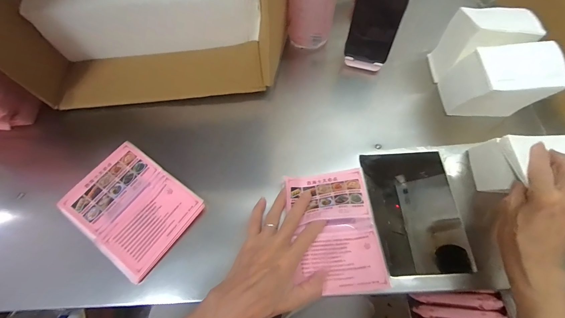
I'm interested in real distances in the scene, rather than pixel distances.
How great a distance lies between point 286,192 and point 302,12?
0.304 m

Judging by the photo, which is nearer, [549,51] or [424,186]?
[549,51]

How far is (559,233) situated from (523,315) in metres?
0.091

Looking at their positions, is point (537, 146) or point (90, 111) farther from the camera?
point (90, 111)

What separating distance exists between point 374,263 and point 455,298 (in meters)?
0.158

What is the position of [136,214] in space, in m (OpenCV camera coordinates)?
(-0.204, 0.077, 0.362)

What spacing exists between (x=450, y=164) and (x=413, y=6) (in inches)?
12.98

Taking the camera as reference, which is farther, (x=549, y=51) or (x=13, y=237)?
(x=13, y=237)

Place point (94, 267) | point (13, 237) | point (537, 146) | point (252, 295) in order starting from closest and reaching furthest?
point (252, 295) → point (537, 146) → point (13, 237) → point (94, 267)

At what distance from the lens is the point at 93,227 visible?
34.8 cm

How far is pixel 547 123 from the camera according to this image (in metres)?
0.406

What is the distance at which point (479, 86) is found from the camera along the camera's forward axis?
343 mm

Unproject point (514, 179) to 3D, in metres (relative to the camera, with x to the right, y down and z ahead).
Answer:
(0.288, 0.026, 0.323)

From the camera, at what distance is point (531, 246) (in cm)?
27.3

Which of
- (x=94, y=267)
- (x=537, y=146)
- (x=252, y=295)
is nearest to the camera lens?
(x=252, y=295)

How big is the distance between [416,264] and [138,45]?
76.1 cm

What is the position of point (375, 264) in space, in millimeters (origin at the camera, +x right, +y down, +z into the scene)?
(119, 134, 330)

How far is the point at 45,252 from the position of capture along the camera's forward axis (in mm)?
742

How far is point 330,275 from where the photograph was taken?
33.5 centimetres

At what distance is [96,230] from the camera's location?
347 mm

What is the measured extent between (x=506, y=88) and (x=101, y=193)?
0.562 metres

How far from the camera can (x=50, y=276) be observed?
76.2cm

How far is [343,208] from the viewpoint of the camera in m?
0.359
